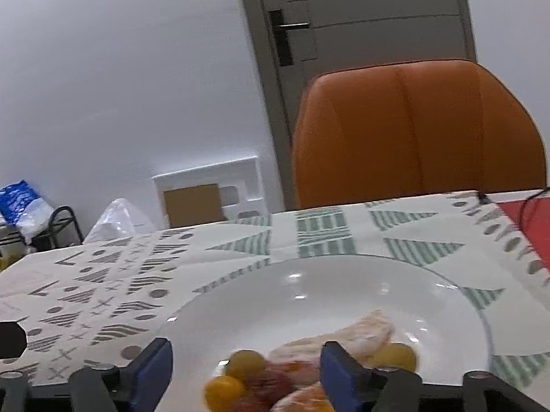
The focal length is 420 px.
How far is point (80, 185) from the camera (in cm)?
192.3
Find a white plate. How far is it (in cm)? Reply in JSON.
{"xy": [287, 301], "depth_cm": 32.1}
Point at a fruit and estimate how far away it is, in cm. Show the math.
Position in the image: (220, 393)
Edge pixels: (210, 410), (234, 377)
Size in pixels = sqrt((234 - 210)^2 + (410 - 377)^2) = 41 px
Real size: about 2.4 cm
Distance from the camera = focal length * real size / size in pixels = 420 * 2.4 / 41 = 24.6 cm
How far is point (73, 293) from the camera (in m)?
0.461
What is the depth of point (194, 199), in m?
1.810
